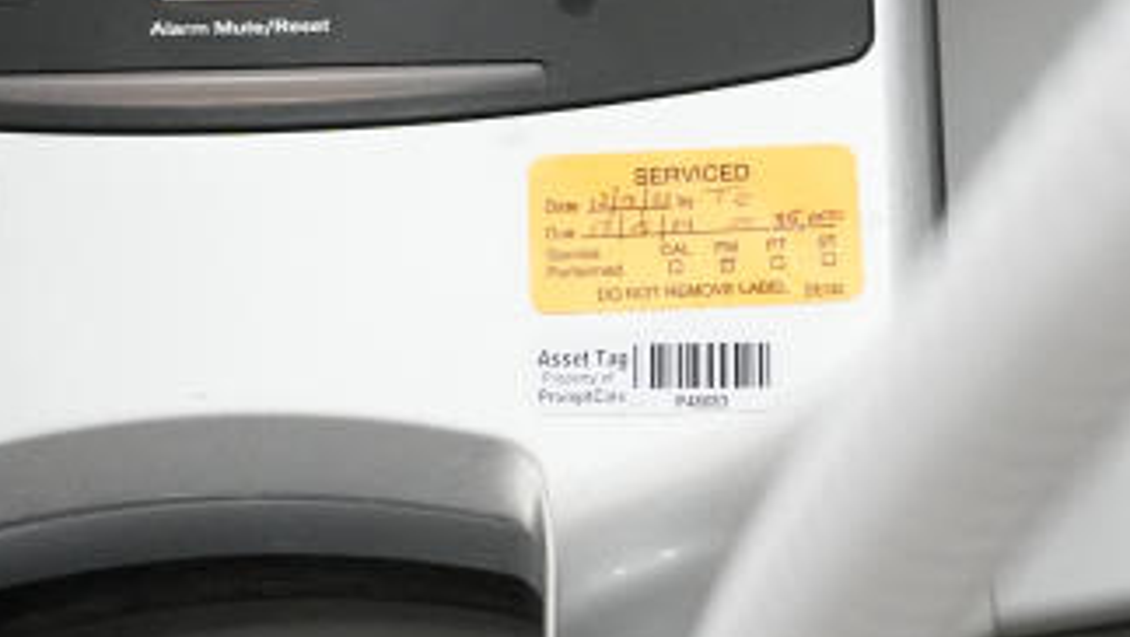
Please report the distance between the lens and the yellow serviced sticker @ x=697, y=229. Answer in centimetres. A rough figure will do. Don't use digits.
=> sixty-seven centimetres
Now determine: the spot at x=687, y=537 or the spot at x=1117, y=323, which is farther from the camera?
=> the spot at x=687, y=537
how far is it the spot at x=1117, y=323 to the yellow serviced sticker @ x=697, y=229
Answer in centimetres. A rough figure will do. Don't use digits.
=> nineteen centimetres
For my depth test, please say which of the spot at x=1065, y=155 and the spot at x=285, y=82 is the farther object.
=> the spot at x=285, y=82
